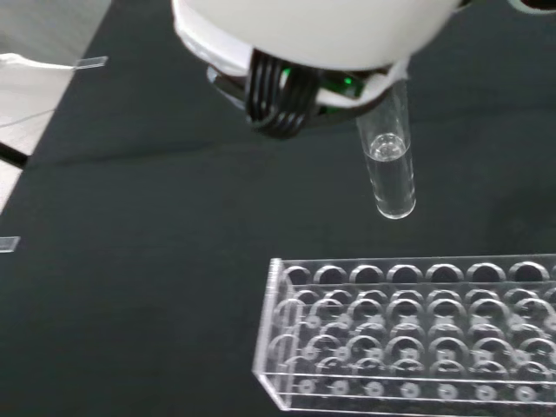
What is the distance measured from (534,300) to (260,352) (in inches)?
7.70

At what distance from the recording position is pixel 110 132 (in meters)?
0.609

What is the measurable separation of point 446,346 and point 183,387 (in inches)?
7.64

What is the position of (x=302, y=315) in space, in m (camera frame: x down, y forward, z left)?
(0.081, 0.402, -0.017)

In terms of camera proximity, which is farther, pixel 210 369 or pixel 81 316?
pixel 81 316

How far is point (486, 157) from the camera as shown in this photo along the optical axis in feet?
1.520

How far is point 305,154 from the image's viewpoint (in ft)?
1.694

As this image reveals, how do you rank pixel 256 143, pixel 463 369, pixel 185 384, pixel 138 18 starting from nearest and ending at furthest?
pixel 463 369 → pixel 185 384 → pixel 256 143 → pixel 138 18

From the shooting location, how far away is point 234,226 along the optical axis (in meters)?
0.483

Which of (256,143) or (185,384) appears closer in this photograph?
(185,384)

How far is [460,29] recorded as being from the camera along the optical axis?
572 mm

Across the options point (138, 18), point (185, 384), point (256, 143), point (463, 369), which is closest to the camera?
point (463, 369)

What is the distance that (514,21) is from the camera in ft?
1.839

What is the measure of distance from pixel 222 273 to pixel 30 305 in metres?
0.181

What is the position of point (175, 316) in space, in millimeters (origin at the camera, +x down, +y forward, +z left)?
(89, 441, 87)

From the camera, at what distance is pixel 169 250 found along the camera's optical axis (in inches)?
19.09

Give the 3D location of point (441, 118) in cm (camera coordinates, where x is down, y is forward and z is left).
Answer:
(-8.6, 50.3, -15.2)

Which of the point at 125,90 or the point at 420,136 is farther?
the point at 125,90

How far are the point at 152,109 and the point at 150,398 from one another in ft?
1.110

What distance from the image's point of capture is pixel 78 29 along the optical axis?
3.312ft

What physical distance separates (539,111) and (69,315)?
45.4cm

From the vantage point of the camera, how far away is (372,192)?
47.0cm
